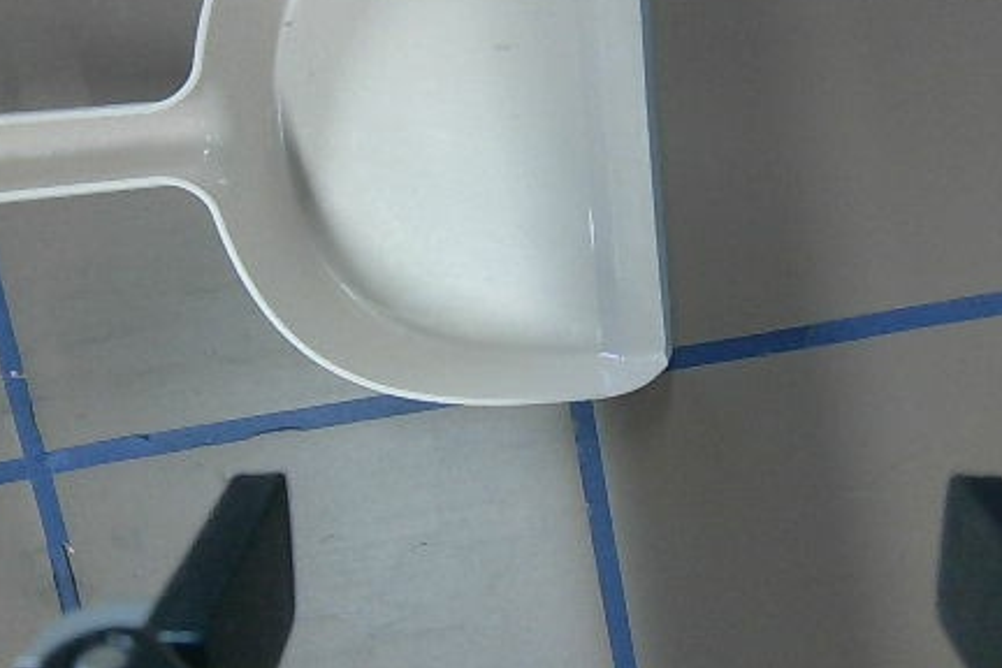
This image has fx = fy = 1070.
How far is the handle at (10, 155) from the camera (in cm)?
39.8
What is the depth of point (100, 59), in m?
0.45
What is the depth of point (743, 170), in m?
0.45
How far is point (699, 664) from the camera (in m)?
0.47
